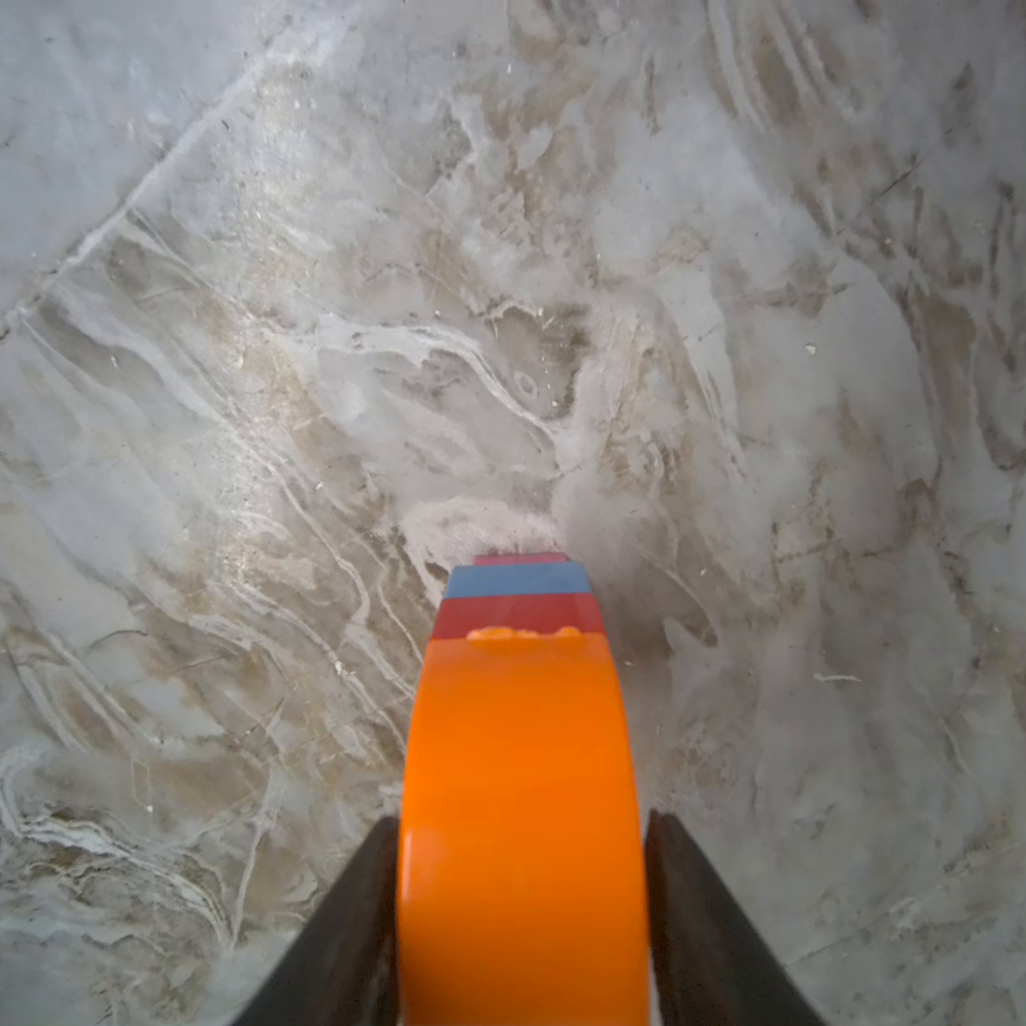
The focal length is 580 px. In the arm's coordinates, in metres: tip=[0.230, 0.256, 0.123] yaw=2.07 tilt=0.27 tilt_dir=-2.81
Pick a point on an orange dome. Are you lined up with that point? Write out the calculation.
Orange dome: at (521, 764)
Going straight down, the gripper lands at: (534, 846)
Gap right in the image ≈ -0.003 m
Gap up in the image ≈ 0.020 m
Image right, in the arm's axes = (cos(yaw), sin(yaw)) = (cos(2.07), sin(2.07)) = (-0.479, 0.878)
Image up, in the arm's axes = (-sin(yaw), cos(yaw)) = (-0.878, -0.479)
Move = gap right × image right + gap up × image up = -0.003 × (-0.479, 0.878) + 0.020 × (-0.878, -0.479) = (-0.016, -0.012) m
Target = tip + move = (0.230, 0.256) + (-0.016, -0.012) = (0.214, 0.244) m
Distance to move = √((-0.016)² + (-0.012)²) = 0.02000 m
Lined up (within 0.02 m)? 0.02000 ≥ 0.02, so no
